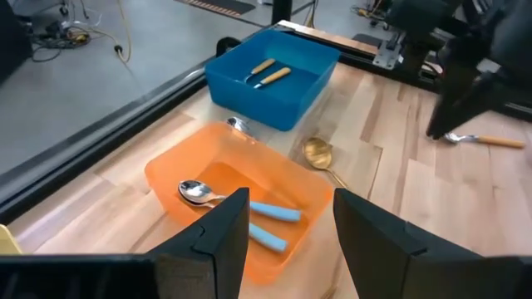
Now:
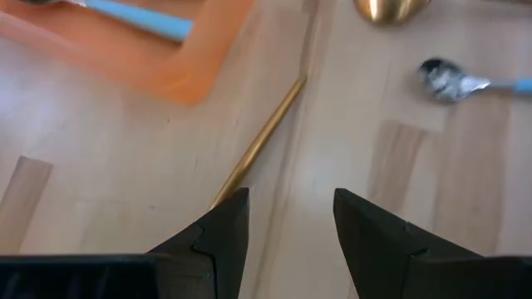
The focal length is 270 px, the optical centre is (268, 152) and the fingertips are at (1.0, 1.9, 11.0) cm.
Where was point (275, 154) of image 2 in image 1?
out of view
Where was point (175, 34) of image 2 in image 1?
[276, 248]
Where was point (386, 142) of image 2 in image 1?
out of view
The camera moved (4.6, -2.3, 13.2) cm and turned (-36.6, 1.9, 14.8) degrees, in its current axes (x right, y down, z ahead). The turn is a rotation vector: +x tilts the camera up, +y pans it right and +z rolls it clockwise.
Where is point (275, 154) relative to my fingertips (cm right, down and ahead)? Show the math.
Match in image 1: out of view, so can't triangulate
Depth by eye ≈ 17.3 cm
Right of the camera = (x − centre x) × depth ÷ focal length = (275 − 268) × 17.3 ÷ 270 = 0.4 cm
Down from the camera = (y − centre y) × depth ÷ focal length = (154 − 152) × 17.3 ÷ 270 = 0.1 cm
Offset = (right, down, depth) − fingertips = (0.4, 0.1, 17.3) − (1.0, 1.9, 11.0) = (-0.6, -1.8, 6.3) cm
Between the fingers? no
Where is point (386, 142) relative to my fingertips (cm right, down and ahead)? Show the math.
Match in image 1: out of view, so can't triangulate
Depth by eye ≈ 17.5 cm
Right of the camera = (x − centre x) × depth ÷ focal length = (386 − 268) × 17.5 ÷ 270 = 7.6 cm
Down from the camera = (y − centre y) × depth ÷ focal length = (142 − 152) × 17.5 ÷ 270 = -0.6 cm
Offset = (right, down, depth) − fingertips = (7.6, -0.6, 17.5) − (1.0, 1.9, 11.0) = (6.6, -2.5, 6.5) cm
Between the fingers? no
